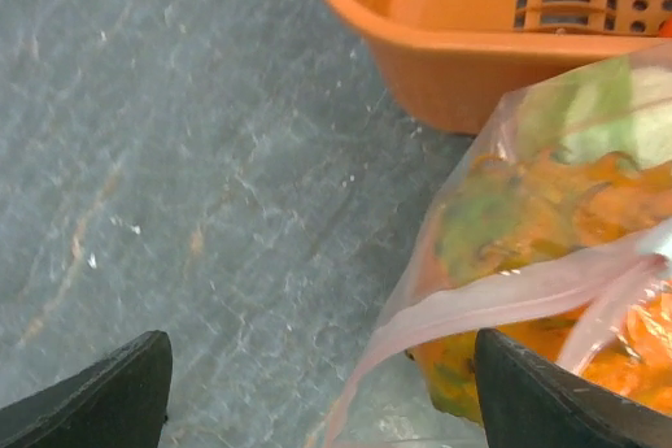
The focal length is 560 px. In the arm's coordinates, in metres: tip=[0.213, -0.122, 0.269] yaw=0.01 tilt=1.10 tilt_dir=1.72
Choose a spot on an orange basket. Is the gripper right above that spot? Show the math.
Orange basket: pixel (474, 35)
Going straight down, the gripper lands at: (422, 366)
Error right in the image ≈ 0.046 m
Error up in the image ≈ 0.137 m
Image right, in the arm's axes = (cos(yaw), sin(yaw)) = (cos(0.01), sin(0.01)) = (1.000, 0.010)
Image up, in the arm's axes = (-sin(yaw), cos(yaw)) = (-0.010, 1.000)
Move = error right · image right + error up · image up = 0.046 · (1.000, 0.010) + 0.137 · (-0.010, 1.000) = (0.045, 0.137) m
Goal = tip + move = (0.213, -0.122) + (0.045, 0.137) = (0.258, 0.015) m
Distance to move = √(0.045² + 0.137²) = 0.144 m
Lined up (within 0.02 m)? 0.144 ≥ 0.02, so no
